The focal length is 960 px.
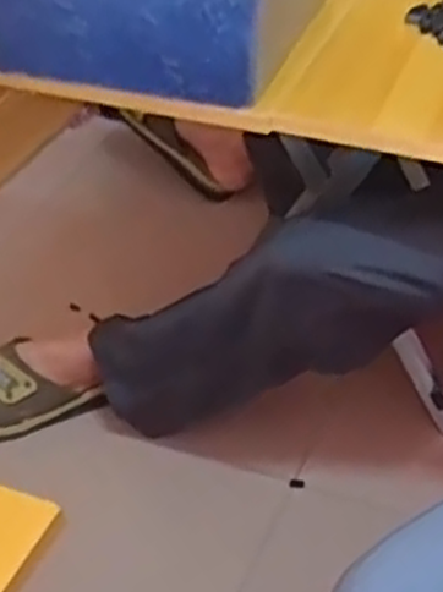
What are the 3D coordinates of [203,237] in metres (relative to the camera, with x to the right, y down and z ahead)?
(-0.030, -0.099, 1.710)

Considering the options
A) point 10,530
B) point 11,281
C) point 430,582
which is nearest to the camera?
point 10,530

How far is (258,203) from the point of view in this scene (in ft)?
5.507

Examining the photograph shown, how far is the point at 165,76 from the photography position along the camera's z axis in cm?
82.2

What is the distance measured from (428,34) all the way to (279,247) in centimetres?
24.3

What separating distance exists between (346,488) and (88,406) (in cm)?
36.2

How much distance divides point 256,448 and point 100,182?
2.207ft

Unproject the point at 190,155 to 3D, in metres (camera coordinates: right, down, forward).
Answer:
(-0.050, -0.230, 1.643)

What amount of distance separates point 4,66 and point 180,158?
793 millimetres

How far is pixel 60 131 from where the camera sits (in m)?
1.640

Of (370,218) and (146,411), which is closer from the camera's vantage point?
(370,218)

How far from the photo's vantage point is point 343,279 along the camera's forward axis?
856mm

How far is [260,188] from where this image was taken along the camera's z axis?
1.652 meters

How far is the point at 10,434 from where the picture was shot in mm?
1248

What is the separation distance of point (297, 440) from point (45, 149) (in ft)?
2.400

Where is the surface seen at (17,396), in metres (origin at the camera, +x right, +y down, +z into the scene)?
(-0.257, 0.130, 1.224)

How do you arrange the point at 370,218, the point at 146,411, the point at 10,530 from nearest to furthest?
the point at 10,530 → the point at 370,218 → the point at 146,411

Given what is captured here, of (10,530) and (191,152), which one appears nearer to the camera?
(10,530)

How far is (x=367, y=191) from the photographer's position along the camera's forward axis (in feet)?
3.154

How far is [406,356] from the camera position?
115.0cm

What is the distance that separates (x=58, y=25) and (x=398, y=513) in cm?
66.7

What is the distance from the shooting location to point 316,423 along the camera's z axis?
117.2cm

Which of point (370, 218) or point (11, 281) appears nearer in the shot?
point (370, 218)
